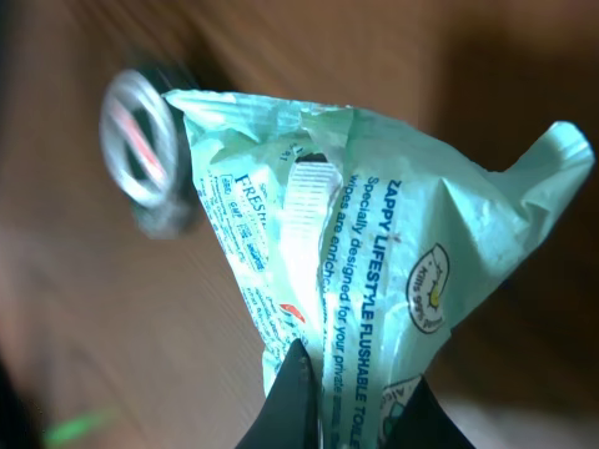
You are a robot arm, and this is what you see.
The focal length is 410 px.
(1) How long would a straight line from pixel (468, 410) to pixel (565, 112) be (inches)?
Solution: about 3.6 inches
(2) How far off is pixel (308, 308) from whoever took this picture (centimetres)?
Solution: about 7.1 centimetres
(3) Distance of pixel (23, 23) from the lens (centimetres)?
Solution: about 36.7 centimetres
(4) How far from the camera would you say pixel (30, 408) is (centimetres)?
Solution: about 43.2 centimetres
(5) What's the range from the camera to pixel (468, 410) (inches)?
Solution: about 4.8 inches
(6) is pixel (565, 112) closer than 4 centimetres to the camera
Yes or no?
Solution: no
